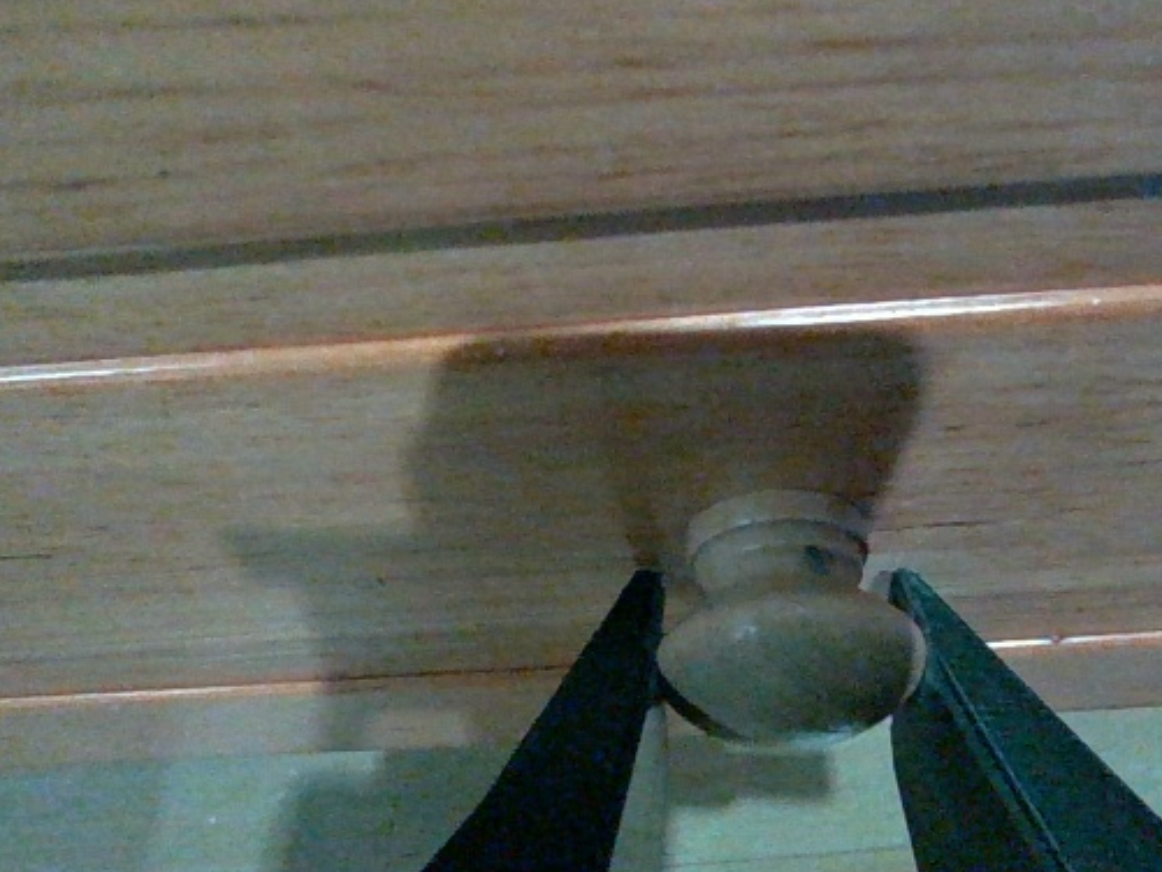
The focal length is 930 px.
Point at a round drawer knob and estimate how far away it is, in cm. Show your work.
Position in the image: (789, 645)
Edges: (787, 747), (799, 492)
Size in the image = sqrt((799 - 787)**2 + (747 - 492)**2) = 255 px
Physical size ~ 2.3 cm
Distance = focal length * physical size / size in the image = 930 * 2.3 / 255 = 8.4 cm
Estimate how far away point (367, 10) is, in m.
0.053
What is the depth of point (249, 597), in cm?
9.9
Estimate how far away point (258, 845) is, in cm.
39.0
